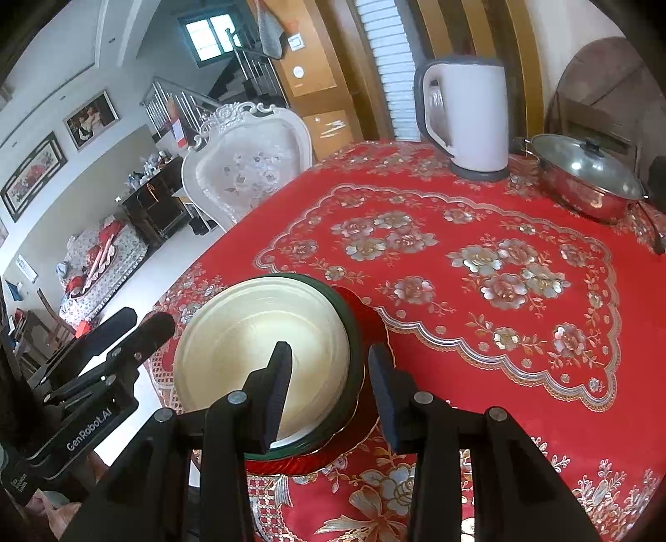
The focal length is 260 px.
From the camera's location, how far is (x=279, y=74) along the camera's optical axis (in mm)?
970

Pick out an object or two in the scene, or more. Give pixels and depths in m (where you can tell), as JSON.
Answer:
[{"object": "red flowered cloth", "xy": [478, 258], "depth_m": 0.294}, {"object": "red plate", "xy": [366, 316], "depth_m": 0.228}, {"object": "white electric kettle", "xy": [470, 116], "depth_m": 0.337}, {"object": "lidded steel pot", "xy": [587, 179]}, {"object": "cream bowls", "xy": [249, 346], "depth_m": 0.222}, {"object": "green plate", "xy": [353, 333], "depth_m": 0.189}]

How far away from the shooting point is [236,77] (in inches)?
113.46

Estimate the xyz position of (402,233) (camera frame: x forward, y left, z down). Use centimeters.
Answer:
(36.9, -10.9, -7.4)

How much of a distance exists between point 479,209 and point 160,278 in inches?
104.22

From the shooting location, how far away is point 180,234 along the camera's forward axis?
274.8cm

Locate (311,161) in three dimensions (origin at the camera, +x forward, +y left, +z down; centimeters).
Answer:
(88.1, 6.7, -45.1)

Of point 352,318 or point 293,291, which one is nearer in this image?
point 352,318

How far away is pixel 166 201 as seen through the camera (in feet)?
8.60

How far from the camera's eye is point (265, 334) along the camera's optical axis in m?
0.23

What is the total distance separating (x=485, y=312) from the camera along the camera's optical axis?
0.24 m

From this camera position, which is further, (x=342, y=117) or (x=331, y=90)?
(x=342, y=117)

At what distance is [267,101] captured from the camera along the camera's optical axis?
282.7 cm

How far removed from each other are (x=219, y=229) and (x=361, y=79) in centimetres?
200.5

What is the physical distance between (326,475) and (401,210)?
393mm

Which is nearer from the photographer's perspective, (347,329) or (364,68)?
(347,329)

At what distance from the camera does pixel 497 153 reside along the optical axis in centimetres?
36.8

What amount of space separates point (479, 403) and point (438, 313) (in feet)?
0.36
